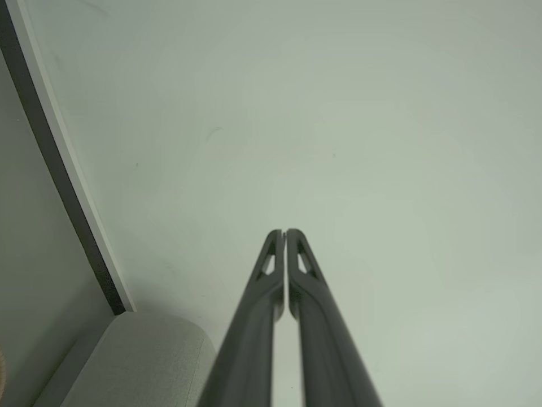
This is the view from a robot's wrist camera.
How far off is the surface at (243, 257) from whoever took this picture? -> 720 millimetres.
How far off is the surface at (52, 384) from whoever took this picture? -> 528 millimetres.
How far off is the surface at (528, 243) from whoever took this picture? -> 651 millimetres.
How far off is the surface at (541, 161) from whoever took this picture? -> 561 millimetres.
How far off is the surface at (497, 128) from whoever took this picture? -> 537 millimetres.
